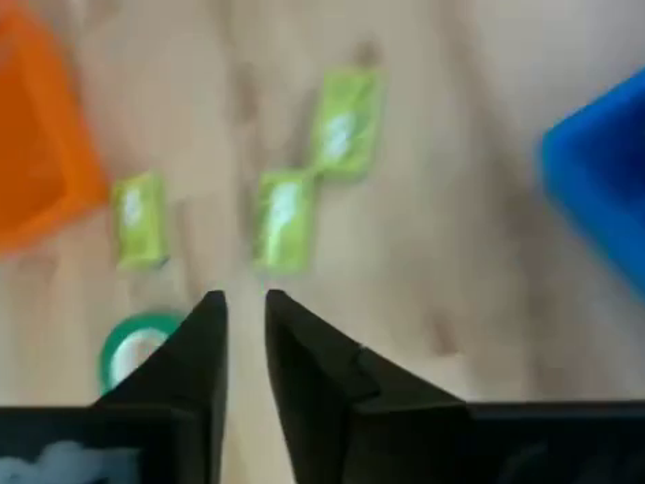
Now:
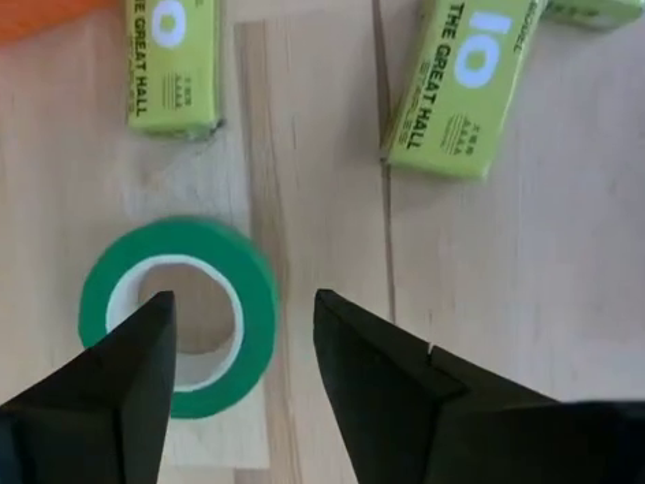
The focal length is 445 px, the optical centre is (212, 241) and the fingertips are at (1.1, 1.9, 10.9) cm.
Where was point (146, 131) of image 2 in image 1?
[130, 266]
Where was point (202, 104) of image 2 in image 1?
[152, 250]
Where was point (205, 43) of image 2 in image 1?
[151, 218]
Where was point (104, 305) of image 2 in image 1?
[110, 361]
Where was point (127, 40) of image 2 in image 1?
[118, 220]
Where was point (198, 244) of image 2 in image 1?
[158, 321]
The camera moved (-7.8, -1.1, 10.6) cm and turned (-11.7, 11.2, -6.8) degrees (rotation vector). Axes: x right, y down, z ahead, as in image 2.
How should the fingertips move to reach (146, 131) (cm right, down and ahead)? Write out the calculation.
In image 1: (130, 266)
Lens distortion: small
Corrected for the turn = (130, 266) rotated by (11.7, -11.2, 6.8) degrees = (37, 157)
Disparity in x = 37 - 146 = -109 px
Pixels from centre = 37 - 212 = -175 px
Depth = (focal length · move right - pixels from centre · move ahead) / disparity = (445 · (-7.8) - (-175) · 10.6) / (-109) = (-3471 - (-1855)) / (-109) = -1616 / (-109) = 14.8 cm
Right of the camera = (x - centre x) · depth / focal length = (146 - 212) · 14.8 / 445 = -2.2 cm
Down from the camera = (y - centre y) · depth / focal length = (131 - 241) · 14.8 / 445 = -3.7 cm
Offset = (right, down, depth) - fingertips = (-2.2, -3.7, 14.8) - (1.1, 1.9, 10.9) = (-3.3, -5.6, 3.9) cm
Between the fingers? no
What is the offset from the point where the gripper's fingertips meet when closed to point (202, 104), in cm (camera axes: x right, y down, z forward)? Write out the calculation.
In image 1: (152, 250)
Lens distortion: small
Corrected for the turn = (152, 250) rotated by (11.7, -11.2, 6.8) degrees = (63, 143)
Disparity in x = 63 - 202 = -139 px
Pixels from centre = 63 - 212 = -149 px
Depth = (focal length · move right - pixels from centre · move ahead) / disparity = (445 · (-7.8) - (-149) · 10.6) / (-139) = (-3471 - (-1579.4)) / (-139) = -1891.6 / (-139) = 13.6 cm
Right of the camera = (x - centre x) · depth / focal length = (202 - 212) · 13.6 / 445 = -0.3 cm
Down from the camera = (y - centre y) · depth / focal length = (104 - 241) · 13.6 / 445 = -4.2 cm
Offset = (right, down, depth) - fingertips = (-0.3, -4.2, 13.6) - (1.1, 1.9, 10.9) = (-1.4, -6.1, 2.7) cm
Between the fingers? no
